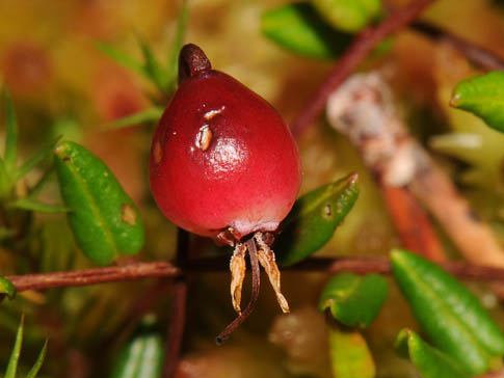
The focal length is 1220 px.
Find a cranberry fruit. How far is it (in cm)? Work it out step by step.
Position in the image: (223, 165)
Opposite edges: (186, 45), (284, 308)
Apparent size = √((284 - 186)² + (308 - 45)²) = 281 px
Physical size ≈ 1.3 cm
Depth = focal length · physical size / apparent size = 1220 · 1.3 / 281 = 5.6 cm
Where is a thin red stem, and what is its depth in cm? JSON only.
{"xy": [306, 265], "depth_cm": 6.7}
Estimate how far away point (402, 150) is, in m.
0.084
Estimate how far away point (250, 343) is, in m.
0.082
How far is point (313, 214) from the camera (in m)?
0.063
